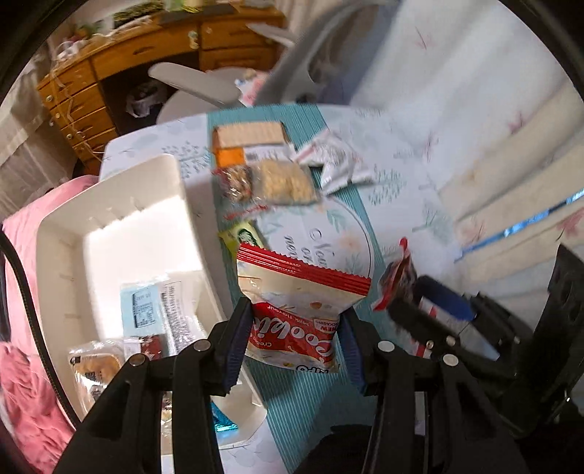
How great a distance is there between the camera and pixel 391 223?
35.2 centimetres

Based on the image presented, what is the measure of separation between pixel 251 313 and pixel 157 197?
0.252 m

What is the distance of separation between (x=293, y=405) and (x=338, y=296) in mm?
226

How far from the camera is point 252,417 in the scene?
177 mm

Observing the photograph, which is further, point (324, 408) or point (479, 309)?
point (324, 408)

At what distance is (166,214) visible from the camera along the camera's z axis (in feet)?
0.914

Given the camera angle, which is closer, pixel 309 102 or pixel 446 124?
pixel 446 124

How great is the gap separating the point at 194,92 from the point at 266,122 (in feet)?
0.580

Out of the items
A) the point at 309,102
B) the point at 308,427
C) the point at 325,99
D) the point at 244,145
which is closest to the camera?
the point at 308,427

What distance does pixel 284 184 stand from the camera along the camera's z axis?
11.46 inches

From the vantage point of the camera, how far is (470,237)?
0.345 m

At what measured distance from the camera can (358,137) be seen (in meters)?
0.405

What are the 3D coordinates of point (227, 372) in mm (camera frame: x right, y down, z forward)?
(-23, 46, 70)

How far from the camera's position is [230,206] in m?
0.286

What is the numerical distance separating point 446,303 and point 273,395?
0.736 feet

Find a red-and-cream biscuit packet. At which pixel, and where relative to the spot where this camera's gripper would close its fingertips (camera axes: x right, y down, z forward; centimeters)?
[296, 299], offset (0.3, -0.9, -2.0)

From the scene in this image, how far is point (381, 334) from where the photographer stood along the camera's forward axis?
290 millimetres

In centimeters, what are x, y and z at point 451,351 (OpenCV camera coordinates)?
(9.0, 5.8, 9.2)

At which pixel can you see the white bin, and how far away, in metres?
[110, 233], 0.253 metres
